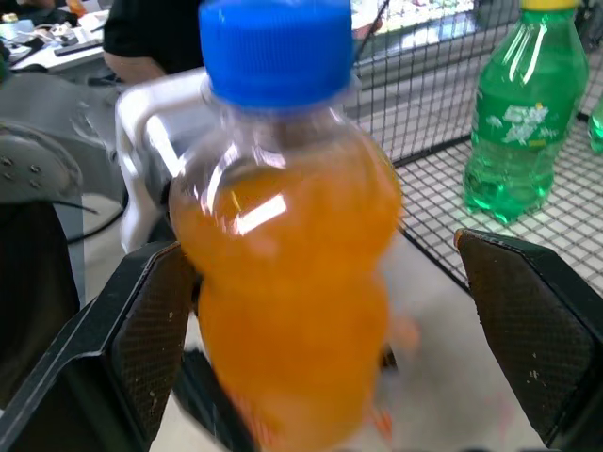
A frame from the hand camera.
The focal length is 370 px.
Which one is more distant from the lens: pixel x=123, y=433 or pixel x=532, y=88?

Pixel x=532, y=88 is further away.

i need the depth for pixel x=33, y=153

Looks like 17.7 centimetres.

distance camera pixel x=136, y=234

It's 17.2 centimetres away.

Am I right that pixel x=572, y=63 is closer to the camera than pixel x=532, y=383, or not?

no

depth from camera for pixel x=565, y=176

Around 34.7 centimetres.

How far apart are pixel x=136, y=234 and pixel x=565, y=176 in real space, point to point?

Close to 37.6 centimetres.

